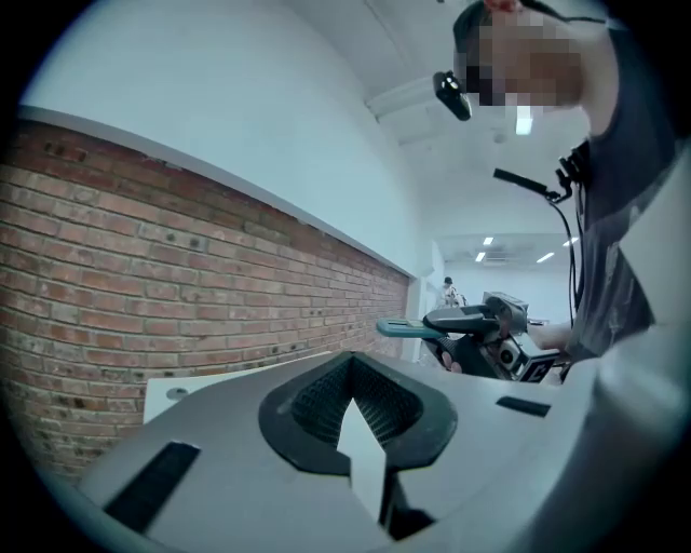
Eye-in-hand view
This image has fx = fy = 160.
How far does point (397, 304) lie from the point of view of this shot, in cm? 203 cm.
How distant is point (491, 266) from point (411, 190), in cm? 462 cm.
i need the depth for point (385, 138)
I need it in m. 1.39 m.
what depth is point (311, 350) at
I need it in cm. 87 cm.
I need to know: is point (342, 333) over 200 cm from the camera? Nope.
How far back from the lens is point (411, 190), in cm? 205 cm.
